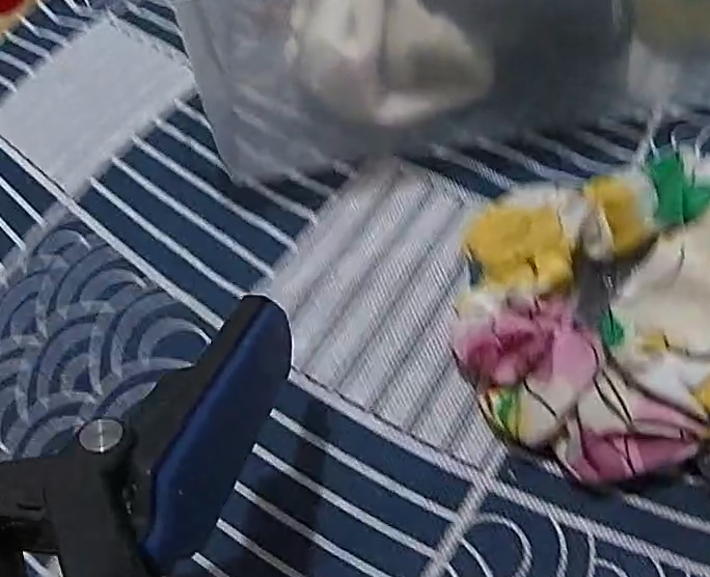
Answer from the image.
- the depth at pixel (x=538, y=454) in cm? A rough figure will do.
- 14 centimetres
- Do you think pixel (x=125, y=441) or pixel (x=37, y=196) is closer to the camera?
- pixel (x=125, y=441)
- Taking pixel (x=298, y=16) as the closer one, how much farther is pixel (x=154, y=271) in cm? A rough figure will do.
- 3 centimetres
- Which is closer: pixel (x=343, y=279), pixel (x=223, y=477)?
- pixel (x=223, y=477)
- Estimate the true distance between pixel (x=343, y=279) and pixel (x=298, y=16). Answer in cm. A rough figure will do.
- 7 centimetres
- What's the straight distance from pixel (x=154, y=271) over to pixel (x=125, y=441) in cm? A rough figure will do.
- 10 centimetres
